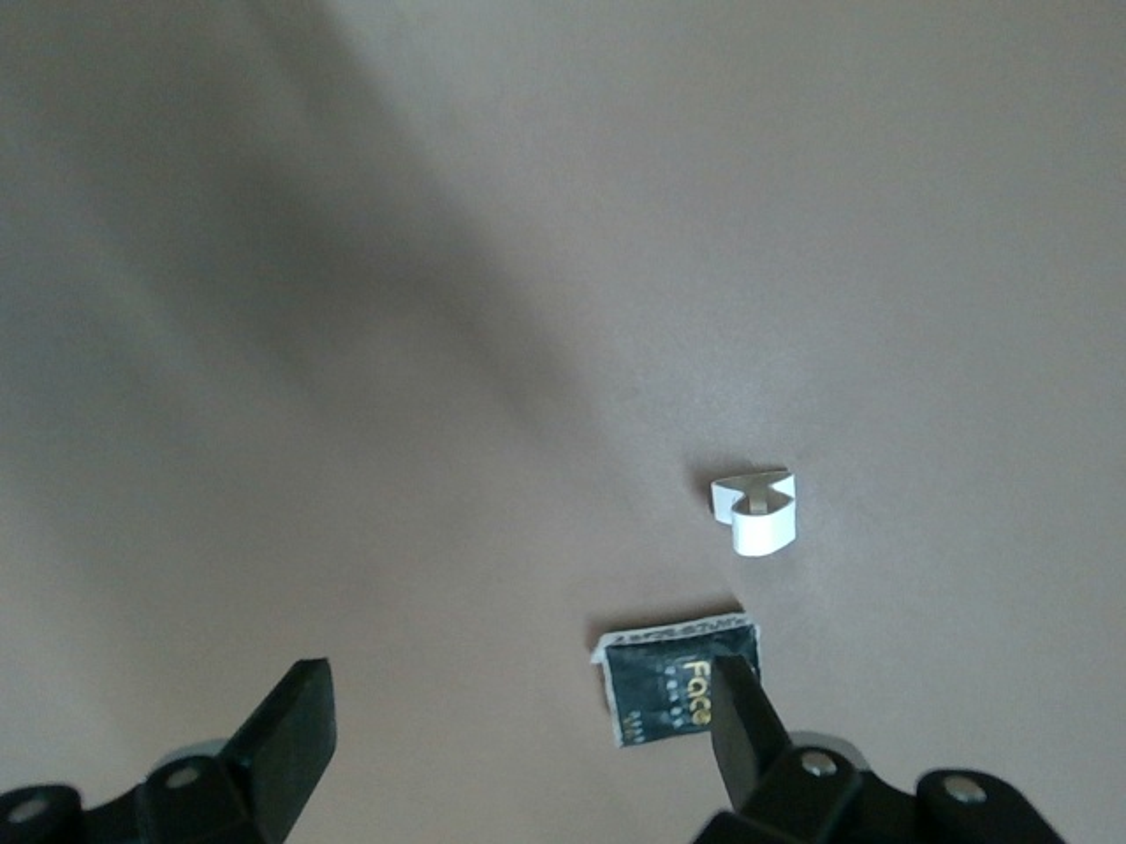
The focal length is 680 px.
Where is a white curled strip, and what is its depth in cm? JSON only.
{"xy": [757, 502], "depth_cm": 29.8}
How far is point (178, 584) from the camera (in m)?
0.341
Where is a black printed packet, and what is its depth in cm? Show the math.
Location: (655, 667)
Edge pixels: (672, 624), (689, 732)
Span in the image = sqrt((689 - 672)^2 + (732 - 624)^2) = 109 px
Physical span ≈ 5.1 cm
Depth = focal length * physical span / span in the image = 680 * 5.1 / 109 = 31.8 cm
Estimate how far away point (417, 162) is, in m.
0.312
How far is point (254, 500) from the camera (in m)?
0.335
